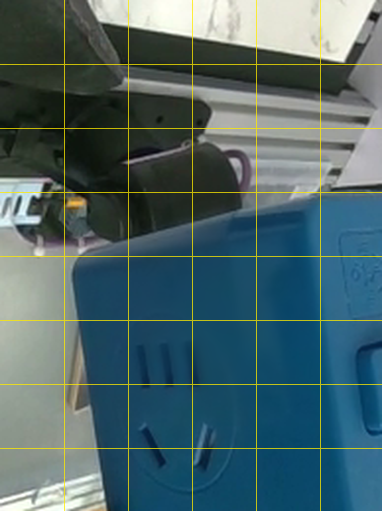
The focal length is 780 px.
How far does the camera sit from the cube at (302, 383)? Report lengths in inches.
roughly 4.2 inches
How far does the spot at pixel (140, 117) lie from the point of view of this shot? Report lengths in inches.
roughly 22.7 inches
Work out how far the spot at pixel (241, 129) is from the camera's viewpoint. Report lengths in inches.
roughly 26.3 inches
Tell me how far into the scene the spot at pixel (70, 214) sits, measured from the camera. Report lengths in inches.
roughly 24.3 inches
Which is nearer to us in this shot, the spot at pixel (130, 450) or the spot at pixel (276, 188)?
the spot at pixel (130, 450)
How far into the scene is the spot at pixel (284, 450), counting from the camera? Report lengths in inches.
roughly 4.3 inches
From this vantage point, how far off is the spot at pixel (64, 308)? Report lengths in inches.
roughly 27.2 inches
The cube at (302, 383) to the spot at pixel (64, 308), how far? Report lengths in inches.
roughly 23.5 inches
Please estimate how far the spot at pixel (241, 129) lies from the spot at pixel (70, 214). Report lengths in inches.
roughly 6.5 inches
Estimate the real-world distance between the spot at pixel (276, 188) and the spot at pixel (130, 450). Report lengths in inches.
roughly 24.9 inches
